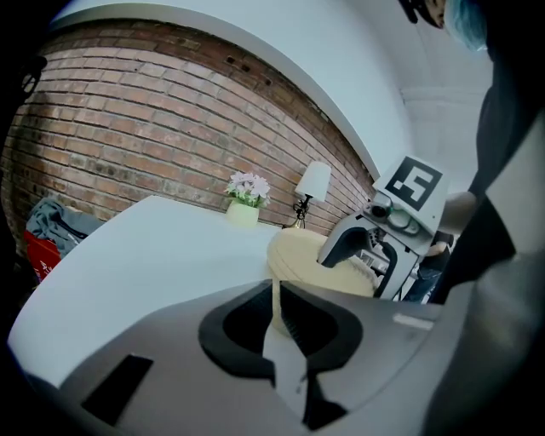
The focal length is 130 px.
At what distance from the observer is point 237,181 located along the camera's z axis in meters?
0.46

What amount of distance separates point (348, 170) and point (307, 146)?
1.509ft

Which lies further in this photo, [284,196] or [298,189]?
[284,196]

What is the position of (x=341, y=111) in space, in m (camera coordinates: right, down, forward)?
(0.336, -0.536, 0.493)

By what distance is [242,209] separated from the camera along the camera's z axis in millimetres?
466

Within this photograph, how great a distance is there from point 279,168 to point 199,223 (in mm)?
435

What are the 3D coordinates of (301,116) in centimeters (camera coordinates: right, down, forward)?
(13.4, -52.0, 55.1)

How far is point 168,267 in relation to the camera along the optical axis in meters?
0.17

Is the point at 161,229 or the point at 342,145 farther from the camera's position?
the point at 342,145

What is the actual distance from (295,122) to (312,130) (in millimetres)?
127

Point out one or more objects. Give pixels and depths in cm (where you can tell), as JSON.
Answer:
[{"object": "white-shaded lamp", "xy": [311, 184], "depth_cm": 58.1}, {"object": "coiled rope lid", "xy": [298, 253]}]

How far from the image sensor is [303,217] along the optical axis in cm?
66.0

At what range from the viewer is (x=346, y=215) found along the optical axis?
106.2cm

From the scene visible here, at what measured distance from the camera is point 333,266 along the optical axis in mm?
183

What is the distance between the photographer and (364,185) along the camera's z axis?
1.07 metres

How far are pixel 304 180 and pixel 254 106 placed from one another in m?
0.40

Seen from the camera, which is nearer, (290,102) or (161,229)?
(161,229)

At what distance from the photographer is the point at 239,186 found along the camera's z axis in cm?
46.1
